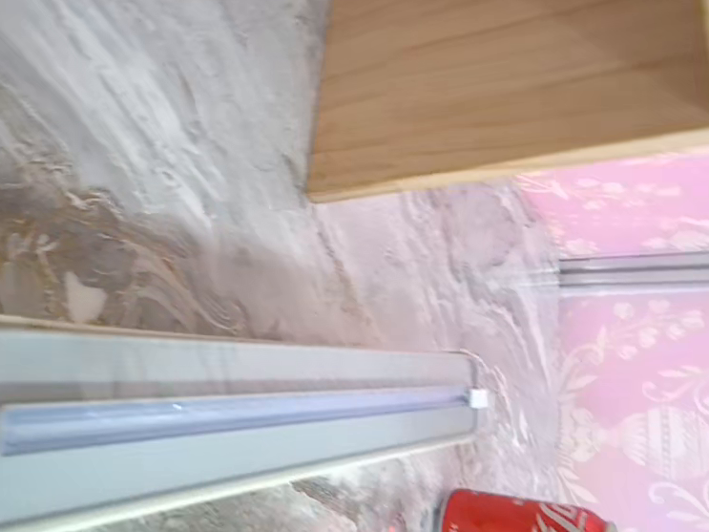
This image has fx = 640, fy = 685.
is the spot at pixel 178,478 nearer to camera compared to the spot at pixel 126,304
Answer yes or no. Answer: Yes
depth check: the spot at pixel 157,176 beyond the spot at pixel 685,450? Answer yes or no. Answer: No
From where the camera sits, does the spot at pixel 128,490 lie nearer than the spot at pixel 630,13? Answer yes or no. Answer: Yes
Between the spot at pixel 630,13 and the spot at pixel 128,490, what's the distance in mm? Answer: 291
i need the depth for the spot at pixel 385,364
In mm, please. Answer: 328
